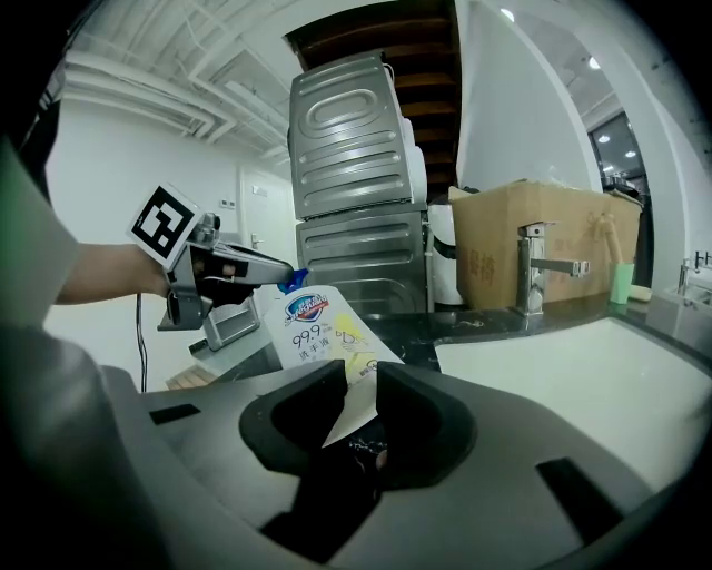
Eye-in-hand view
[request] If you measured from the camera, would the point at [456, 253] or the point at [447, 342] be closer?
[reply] The point at [447, 342]
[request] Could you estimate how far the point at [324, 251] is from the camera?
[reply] About 65.8 centimeters
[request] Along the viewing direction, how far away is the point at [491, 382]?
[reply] About 15.3 centimeters
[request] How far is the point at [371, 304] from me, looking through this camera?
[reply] About 65.1 centimeters
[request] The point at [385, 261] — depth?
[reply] About 60.4 centimeters
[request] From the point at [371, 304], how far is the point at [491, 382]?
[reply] About 51.0 centimeters
